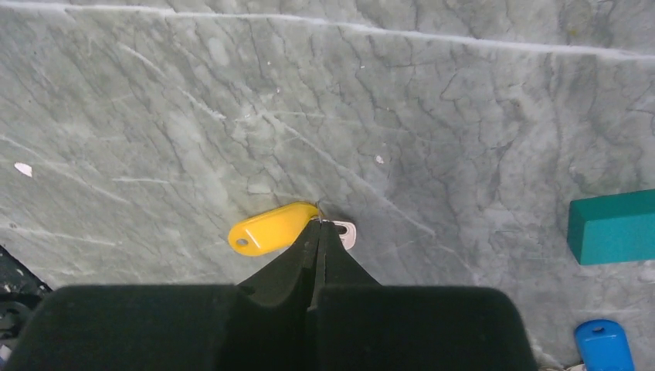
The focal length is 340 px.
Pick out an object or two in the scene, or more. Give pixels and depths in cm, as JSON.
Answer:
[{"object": "blue key tag", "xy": [602, 344], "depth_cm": 17.5}, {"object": "yellow-tagged key", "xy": [270, 228], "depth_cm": 16.0}, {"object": "teal block", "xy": [614, 226], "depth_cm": 12.5}]

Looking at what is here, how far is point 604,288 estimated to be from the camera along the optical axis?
16.0 centimetres

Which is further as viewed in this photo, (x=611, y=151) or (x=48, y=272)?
(x=48, y=272)

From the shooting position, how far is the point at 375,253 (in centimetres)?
16.9

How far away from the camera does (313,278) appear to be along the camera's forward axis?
0.082m

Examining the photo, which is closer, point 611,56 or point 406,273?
point 611,56

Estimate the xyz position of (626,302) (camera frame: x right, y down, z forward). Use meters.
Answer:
(0.144, 0.058, 0.163)

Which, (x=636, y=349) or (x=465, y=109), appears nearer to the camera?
(x=465, y=109)

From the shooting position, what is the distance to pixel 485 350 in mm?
29

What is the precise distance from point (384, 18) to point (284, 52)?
0.036 m

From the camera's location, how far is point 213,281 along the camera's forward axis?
20.3cm

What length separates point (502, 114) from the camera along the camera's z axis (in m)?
0.120

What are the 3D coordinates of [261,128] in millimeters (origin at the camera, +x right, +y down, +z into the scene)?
(-30, -23, 138)

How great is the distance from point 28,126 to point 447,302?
201 millimetres

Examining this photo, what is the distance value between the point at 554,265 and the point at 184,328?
174 millimetres

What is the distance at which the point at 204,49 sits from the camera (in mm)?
123

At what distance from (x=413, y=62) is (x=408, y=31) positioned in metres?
0.010

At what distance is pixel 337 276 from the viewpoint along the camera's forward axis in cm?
8.2
